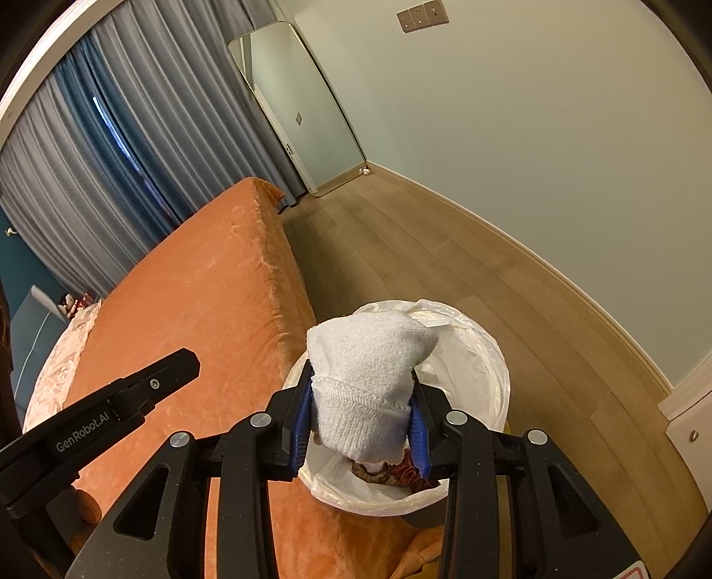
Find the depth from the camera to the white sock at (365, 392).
92 mm
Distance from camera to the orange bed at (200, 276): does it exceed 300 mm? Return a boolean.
True
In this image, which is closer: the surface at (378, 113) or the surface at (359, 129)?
The surface at (378, 113)
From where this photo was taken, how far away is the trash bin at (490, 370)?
256 mm
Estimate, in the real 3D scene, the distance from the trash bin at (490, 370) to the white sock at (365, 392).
215 mm
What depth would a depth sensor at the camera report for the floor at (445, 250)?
1134 mm
